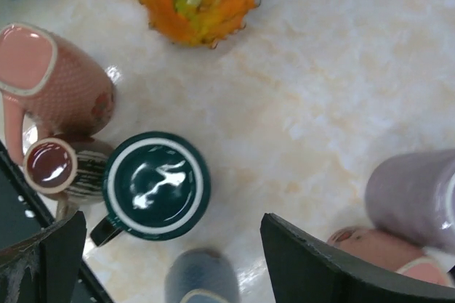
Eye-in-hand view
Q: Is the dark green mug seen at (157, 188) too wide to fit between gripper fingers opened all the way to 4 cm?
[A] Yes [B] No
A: A
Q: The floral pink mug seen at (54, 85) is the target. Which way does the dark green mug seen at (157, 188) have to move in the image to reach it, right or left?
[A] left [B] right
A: A
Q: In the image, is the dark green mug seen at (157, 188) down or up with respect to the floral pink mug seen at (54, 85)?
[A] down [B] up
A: A
